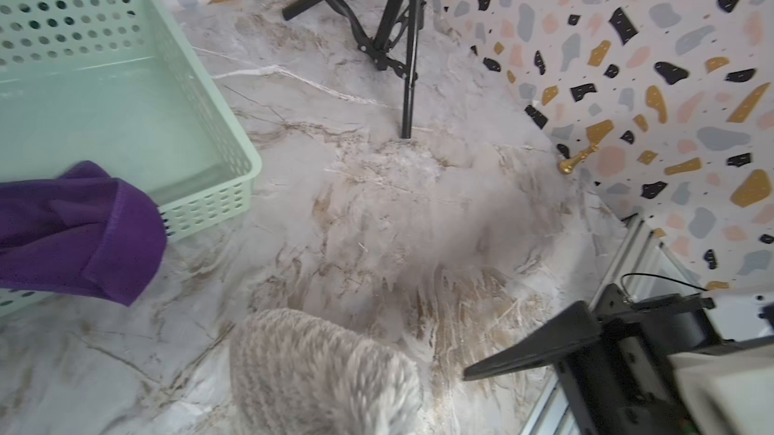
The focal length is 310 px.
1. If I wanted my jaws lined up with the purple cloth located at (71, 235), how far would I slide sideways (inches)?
Left 9.5 in.
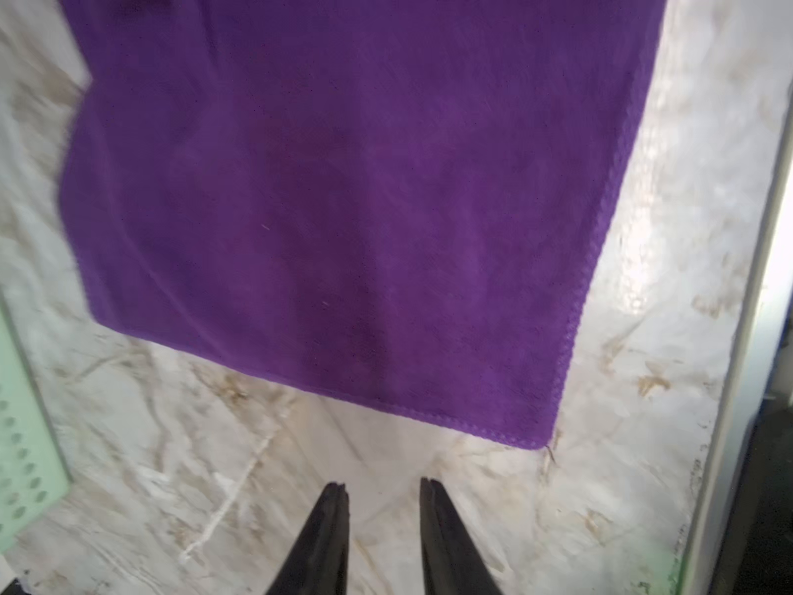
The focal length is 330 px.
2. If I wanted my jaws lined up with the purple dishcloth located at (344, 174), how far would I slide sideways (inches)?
Left 0.7 in.
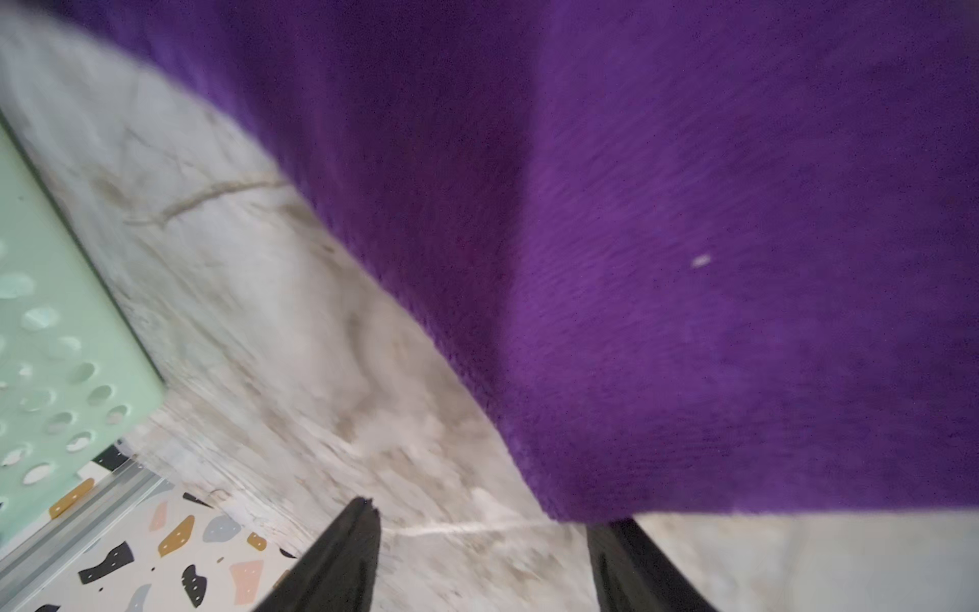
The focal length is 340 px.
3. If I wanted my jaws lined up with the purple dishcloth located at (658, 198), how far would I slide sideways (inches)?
Right 1.0 in.
